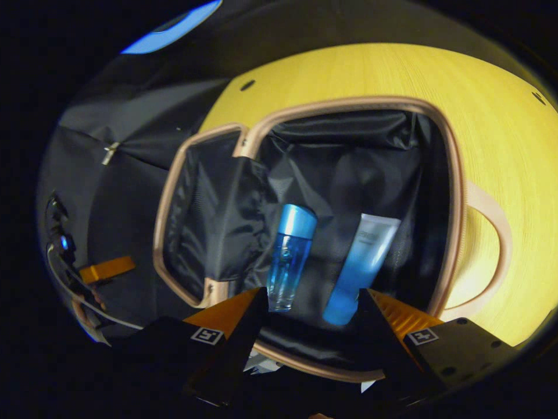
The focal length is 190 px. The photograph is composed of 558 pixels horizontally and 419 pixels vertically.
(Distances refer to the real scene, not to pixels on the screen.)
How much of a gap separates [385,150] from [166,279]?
0.44 meters

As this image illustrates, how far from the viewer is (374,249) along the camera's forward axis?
15.8 centimetres

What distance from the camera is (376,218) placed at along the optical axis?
170 millimetres

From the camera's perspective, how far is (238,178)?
21.7 centimetres

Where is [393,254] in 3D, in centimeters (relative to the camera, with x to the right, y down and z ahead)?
(11.7, 5.3, 16.0)

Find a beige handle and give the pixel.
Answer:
[505, 251]

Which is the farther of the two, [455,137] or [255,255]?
[255,255]

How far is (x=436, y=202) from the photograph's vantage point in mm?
120

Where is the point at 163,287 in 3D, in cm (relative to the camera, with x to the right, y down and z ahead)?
(-62.1, 44.1, 75.3)

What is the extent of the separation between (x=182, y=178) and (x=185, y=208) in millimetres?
83

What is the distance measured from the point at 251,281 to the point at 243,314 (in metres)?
0.14

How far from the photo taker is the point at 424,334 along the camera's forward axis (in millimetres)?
46

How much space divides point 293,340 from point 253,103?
1.893 feet

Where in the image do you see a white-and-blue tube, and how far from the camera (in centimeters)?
[361,267], 16.1 centimeters

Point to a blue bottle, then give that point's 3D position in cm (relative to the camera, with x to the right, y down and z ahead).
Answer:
[289, 256], at (1.1, 5.9, 20.2)

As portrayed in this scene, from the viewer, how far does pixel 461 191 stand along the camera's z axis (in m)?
0.09

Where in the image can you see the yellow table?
(523, 151)

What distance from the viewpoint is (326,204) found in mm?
215

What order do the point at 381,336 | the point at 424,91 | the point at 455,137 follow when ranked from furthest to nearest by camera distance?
1. the point at 424,91
2. the point at 455,137
3. the point at 381,336

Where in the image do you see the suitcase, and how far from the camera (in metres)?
(458,175), 0.090 metres

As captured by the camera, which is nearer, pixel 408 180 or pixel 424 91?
pixel 408 180

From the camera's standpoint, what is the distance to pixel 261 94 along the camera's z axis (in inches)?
17.37
